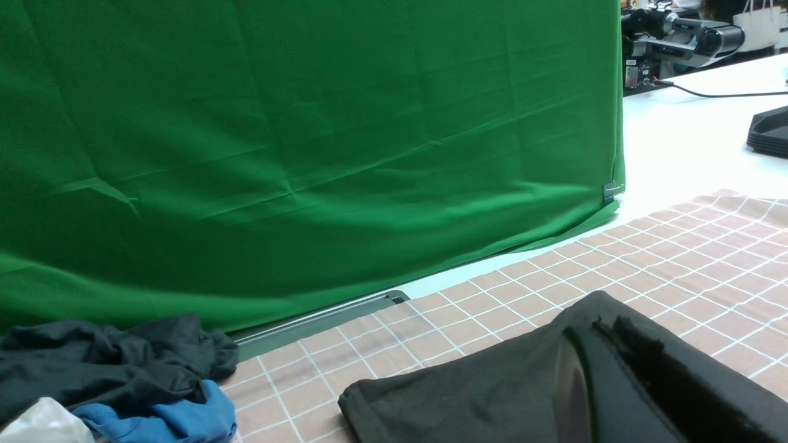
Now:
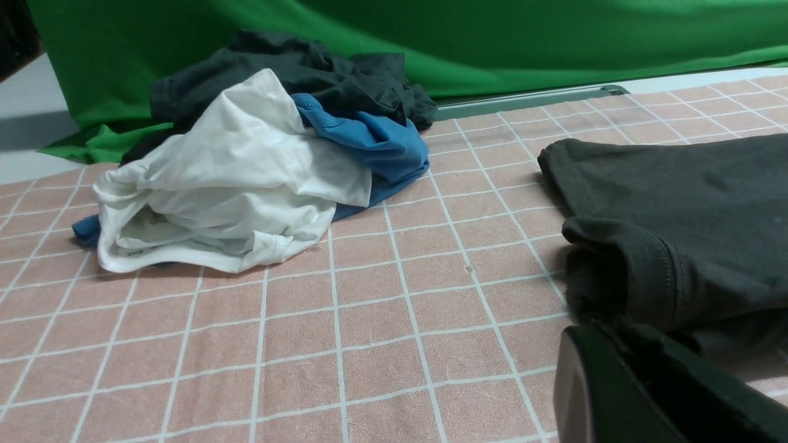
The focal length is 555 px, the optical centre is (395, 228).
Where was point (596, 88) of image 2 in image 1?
[381, 297]
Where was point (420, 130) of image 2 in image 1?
[223, 380]
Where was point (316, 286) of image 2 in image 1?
out of view
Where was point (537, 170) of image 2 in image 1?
[339, 411]
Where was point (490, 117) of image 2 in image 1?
[292, 347]
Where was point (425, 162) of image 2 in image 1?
[231, 427]
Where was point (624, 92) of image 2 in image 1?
[405, 299]
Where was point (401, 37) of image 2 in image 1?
[194, 286]
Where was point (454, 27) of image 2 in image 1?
[245, 269]
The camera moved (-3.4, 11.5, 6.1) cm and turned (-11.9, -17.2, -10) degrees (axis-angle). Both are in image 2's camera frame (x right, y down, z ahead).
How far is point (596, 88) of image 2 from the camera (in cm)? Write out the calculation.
In image 1: (381, 297)
Lens distortion: small
With the camera's turn undone = (381, 297) rotated by (11.9, 17.2, 10) degrees = (549, 193)
Shift in y = 193 - 88 = 105 px
Pixels from centre = 193 - 228 = -35 px
Depth = (focal length · move down - pixels from centre · move ahead) / shift = (555 · 11.5 - (-35) · 6.1) / 105 = (6382.5 - (-213.5)) / 105 = 6596 / 105 = 62.8 cm
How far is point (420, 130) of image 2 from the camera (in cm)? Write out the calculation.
In image 1: (223, 380)
Lens distortion: small
With the camera's turn undone = (223, 380) rotated by (11.9, 17.2, 10) degrees = (385, 241)
Shift in y = 241 - 130 = 111 px
Pixels from centre = 241 - 228 = 13 px
Depth = (focal length · move down - pixels from centre · move ahead) / shift = (555 · 11.5 - 13 · 6.1) / 111 = (6382.5 - 79.3) / 111 = 6303.2 / 111 = 56.8 cm
